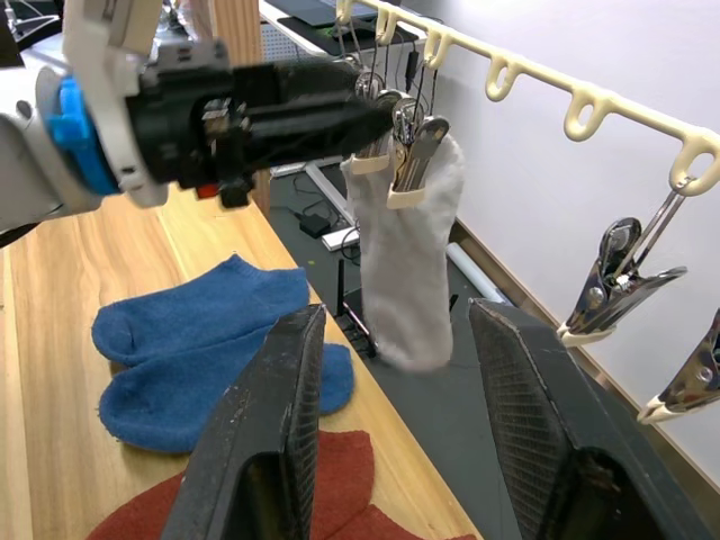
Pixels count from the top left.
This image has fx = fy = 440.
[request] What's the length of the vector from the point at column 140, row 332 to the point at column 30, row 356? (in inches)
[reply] 3.2
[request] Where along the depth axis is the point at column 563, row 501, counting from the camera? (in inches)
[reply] 2.5
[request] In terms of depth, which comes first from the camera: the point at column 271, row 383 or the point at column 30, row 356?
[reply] point at column 271, row 383
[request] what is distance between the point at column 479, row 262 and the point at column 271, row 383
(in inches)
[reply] 50.3
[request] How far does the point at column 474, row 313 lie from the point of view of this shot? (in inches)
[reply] 4.1
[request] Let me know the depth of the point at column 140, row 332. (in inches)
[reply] 13.3
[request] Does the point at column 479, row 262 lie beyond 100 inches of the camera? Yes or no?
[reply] No
